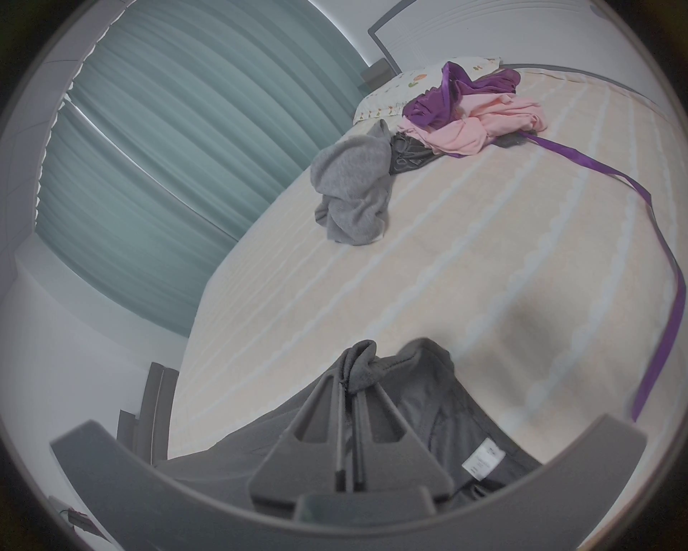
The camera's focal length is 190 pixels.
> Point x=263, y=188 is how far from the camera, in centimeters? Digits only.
127.9
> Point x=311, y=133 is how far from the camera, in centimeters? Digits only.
114.9
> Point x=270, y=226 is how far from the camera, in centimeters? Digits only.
76.2
